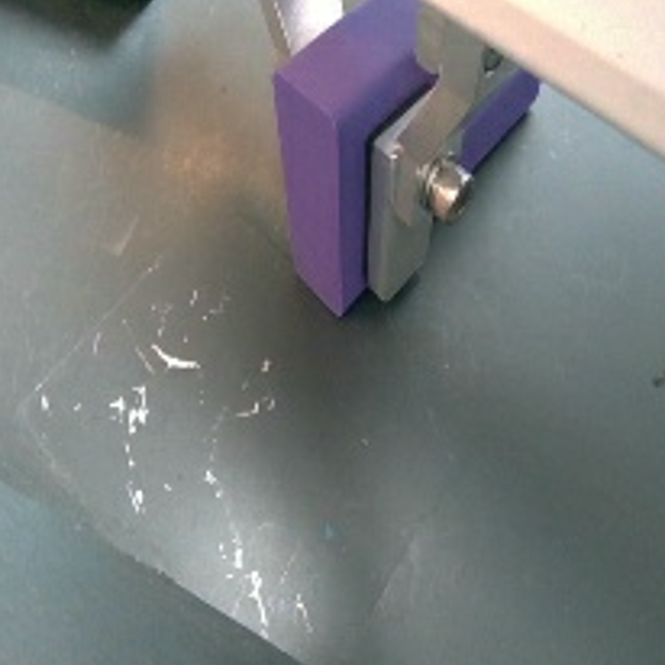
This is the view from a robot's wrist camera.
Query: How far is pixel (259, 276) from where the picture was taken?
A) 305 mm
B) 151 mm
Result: B
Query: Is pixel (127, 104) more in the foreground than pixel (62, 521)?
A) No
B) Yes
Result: A
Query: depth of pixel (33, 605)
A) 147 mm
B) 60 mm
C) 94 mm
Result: C
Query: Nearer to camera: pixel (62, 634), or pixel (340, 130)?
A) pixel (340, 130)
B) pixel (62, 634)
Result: B
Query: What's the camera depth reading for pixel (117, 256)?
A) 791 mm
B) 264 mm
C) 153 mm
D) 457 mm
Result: C
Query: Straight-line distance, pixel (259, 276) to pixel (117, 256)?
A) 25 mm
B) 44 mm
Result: B
